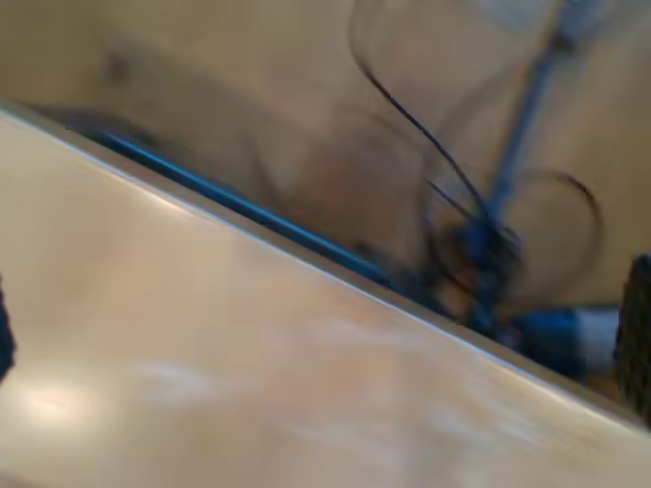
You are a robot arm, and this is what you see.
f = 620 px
| camera depth of the point at (470, 97) | 35.0 centimetres. |
| camera-to-point at (566, 58) distance | 35.1 centimetres. |
| depth of the point at (635, 238) | 36.9 centimetres. |
| the point at (522, 300) / the point at (470, 97) distance | 12.3 centimetres. |
| straight-line distance the point at (233, 131) to the point at (449, 264) | 14.5 centimetres. |
| camera depth of the point at (151, 115) | 33.9 centimetres. |
| the point at (522, 300) distance from lens | 36.8 centimetres. |
| camera depth of the point at (233, 131) | 34.3 centimetres. |
